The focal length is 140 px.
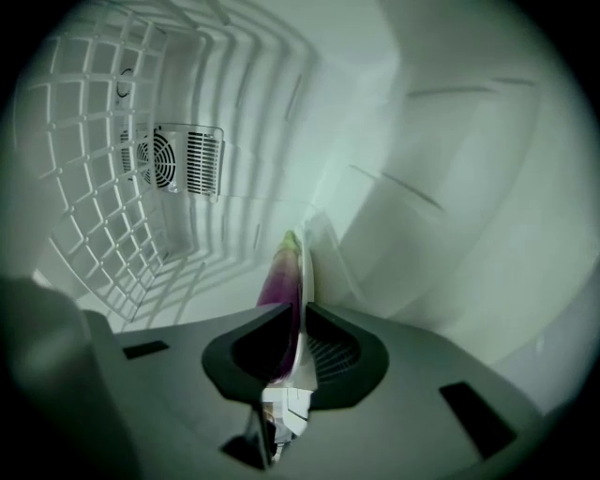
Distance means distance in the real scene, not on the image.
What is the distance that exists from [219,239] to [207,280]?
0.08m

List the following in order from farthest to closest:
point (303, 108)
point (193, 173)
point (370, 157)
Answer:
point (193, 173)
point (303, 108)
point (370, 157)

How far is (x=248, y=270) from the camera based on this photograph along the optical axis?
0.26 m

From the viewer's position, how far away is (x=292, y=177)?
181 mm

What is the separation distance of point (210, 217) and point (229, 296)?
13.5cm

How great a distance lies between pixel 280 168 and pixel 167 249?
10.01 inches

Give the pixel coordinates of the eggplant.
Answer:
(281, 277)

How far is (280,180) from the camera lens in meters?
0.18

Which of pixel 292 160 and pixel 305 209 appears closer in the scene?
pixel 292 160

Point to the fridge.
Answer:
[451, 188]

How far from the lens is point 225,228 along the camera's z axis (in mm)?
225

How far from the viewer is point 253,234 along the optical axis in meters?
0.24

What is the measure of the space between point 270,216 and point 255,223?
0.095 ft

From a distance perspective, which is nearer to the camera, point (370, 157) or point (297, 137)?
point (370, 157)

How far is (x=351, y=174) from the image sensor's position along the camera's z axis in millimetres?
130

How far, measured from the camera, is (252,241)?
0.24 meters

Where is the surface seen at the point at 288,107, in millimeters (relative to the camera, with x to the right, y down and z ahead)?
(-12, -146, 126)

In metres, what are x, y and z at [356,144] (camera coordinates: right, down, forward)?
(0.059, -0.095, 0.125)

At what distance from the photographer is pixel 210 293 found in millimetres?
204
